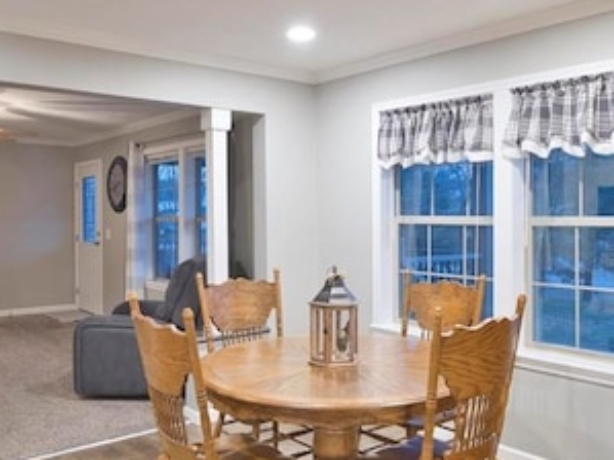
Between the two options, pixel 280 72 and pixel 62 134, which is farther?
pixel 62 134

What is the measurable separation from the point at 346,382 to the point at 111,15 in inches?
90.4

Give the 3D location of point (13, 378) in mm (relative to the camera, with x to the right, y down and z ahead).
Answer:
(-2465, 1249, 5534)

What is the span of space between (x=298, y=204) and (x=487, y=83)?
169 centimetres

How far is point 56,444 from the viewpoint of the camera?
395cm

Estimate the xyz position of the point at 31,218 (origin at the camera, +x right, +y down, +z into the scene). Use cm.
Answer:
(-376, -16, 897)

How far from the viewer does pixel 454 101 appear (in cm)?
390

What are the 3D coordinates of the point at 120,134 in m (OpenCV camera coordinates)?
(-2.27, -1.16, 7.94)

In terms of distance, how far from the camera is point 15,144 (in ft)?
28.9

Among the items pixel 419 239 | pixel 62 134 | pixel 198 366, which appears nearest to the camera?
pixel 198 366

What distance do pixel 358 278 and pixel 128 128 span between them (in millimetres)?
4221

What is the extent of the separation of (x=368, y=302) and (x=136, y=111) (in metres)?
3.24

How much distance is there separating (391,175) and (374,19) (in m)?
1.24

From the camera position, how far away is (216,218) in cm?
449

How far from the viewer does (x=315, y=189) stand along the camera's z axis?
4.91m

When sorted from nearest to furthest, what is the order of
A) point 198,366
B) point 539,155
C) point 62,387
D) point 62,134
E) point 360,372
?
1. point 198,366
2. point 360,372
3. point 539,155
4. point 62,387
5. point 62,134

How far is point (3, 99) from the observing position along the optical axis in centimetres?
571

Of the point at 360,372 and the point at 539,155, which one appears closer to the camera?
the point at 360,372

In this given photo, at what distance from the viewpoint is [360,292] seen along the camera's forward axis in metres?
4.58

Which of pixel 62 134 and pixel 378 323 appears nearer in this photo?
pixel 378 323

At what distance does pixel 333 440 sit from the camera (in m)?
2.58

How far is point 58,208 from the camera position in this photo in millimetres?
9177

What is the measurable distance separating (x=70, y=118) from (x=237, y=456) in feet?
17.4
